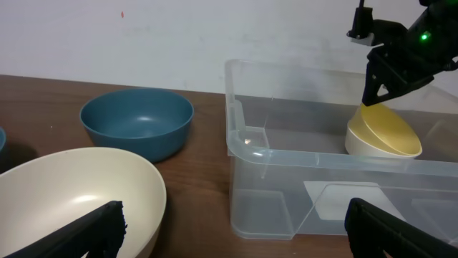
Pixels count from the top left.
Query: Would the hand remain short of the white bowl at (x=64, y=183) following a 0.26 m forward move along its axis?
[A] Yes
[B] No
Result: B
Query: In the left-right direction, how far is the dark blue round bowl at (x=136, y=119) from the fingers?
[A] 0.175 m right
[B] 0.175 m left
Result: B
Query: Whether the white bowl at (x=64, y=183) is to the gripper's right.
[A] No
[B] Yes
Result: A
Query: remaining end effector advance to the dark blue round bowl at (x=136, y=119)?
[A] 0.089 m
[B] 0.325 m
[C] 0.170 m
[D] 0.047 m
Result: B
